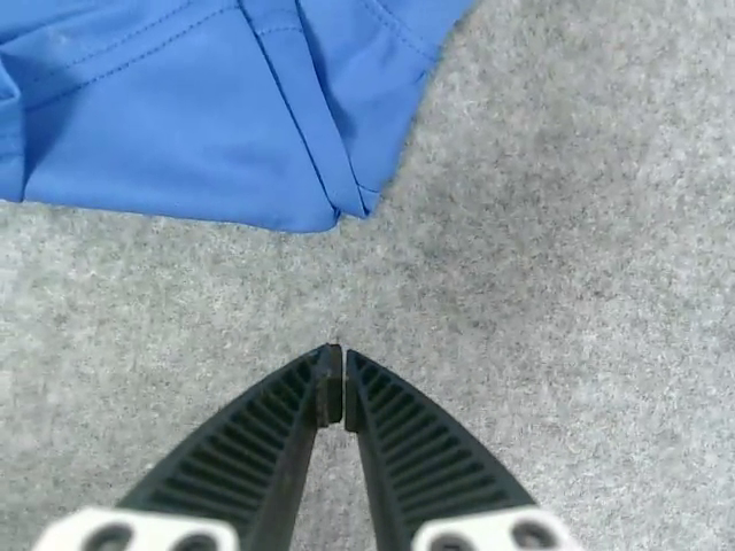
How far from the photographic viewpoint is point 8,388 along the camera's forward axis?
18.7cm

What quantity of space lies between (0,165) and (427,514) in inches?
6.16

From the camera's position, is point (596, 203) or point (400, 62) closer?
point (400, 62)

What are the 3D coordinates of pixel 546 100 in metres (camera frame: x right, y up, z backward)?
(0.066, 0.070, -0.206)

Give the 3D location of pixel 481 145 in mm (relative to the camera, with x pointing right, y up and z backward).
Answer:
(40, 52, -204)

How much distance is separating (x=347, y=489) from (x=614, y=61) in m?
0.21

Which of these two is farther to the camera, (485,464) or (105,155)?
(105,155)

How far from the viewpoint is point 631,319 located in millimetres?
228

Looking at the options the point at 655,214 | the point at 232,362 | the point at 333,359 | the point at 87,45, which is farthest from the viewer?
the point at 655,214

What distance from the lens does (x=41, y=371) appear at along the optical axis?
0.616ft

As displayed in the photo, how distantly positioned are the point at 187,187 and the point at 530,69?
0.14 m

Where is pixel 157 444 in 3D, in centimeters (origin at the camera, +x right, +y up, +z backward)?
(-8.5, -6.5, -19.9)

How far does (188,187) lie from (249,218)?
0.071 feet

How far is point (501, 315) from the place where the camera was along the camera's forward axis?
0.22m

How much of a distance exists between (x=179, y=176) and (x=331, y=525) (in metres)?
0.15

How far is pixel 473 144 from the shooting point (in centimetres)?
20.3

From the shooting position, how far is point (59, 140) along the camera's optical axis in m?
0.16

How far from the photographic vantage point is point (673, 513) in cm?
25.0

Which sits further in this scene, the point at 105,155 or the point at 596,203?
the point at 596,203

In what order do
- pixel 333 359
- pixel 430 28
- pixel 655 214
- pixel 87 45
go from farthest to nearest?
pixel 655 214 > pixel 430 28 > pixel 87 45 > pixel 333 359

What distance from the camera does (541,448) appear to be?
0.23m

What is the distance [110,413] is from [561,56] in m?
0.22

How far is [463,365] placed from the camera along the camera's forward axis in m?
0.22
